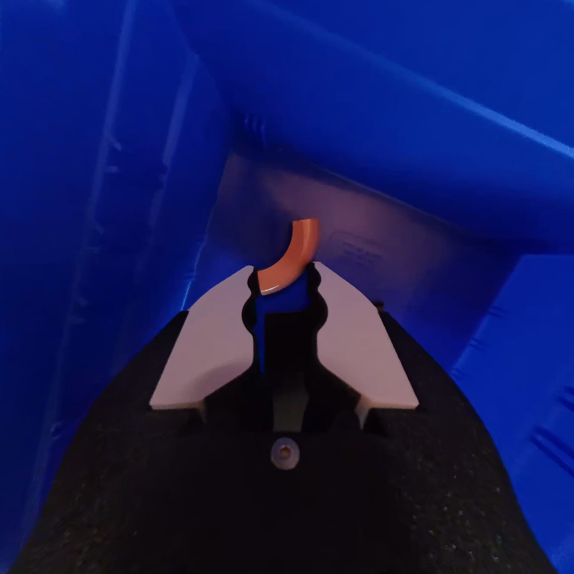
| camera range to the blue bin at (341, 108) | 8 centimeters |
| range offset the spot at (421, 126) behind the spot at (34, 63) | 3 centimeters |
| line length the blue bin at (341, 108) to the spot at (573, 255) | 14 centimeters |
| the spot at (308, 408) camera depth | 16 centimeters |
| estimated depth of the spot at (2, 399) | 6 centimeters |
| measured depth of the spot at (23, 181) | 5 centimeters |
| the spot at (573, 255) z distance from camera | 12 centimeters |
